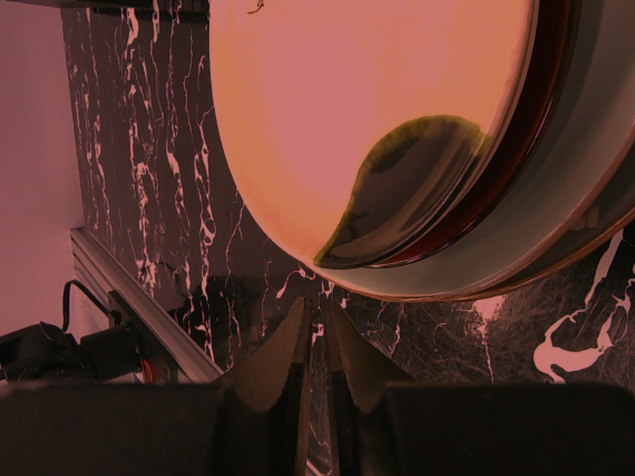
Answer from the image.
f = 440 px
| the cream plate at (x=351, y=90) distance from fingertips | 77 mm |
